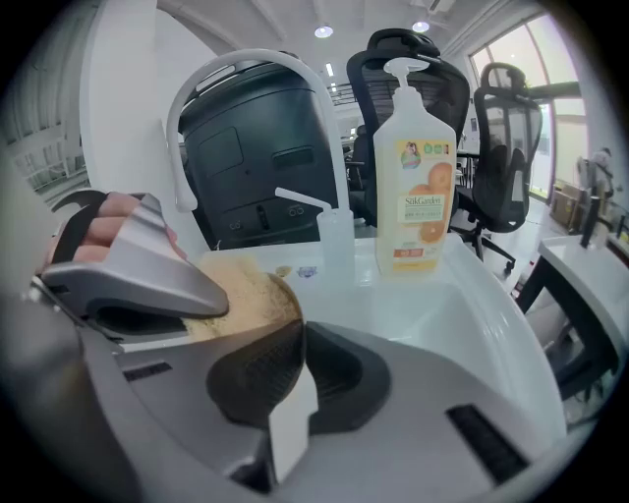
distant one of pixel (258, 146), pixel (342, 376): pixel (258, 146)
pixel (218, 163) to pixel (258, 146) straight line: 14.8cm
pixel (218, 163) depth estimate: 39.4cm
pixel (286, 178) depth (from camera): 41.7cm
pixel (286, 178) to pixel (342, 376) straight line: 46.2cm
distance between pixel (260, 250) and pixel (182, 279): 31.2cm
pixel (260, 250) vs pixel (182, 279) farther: pixel (260, 250)
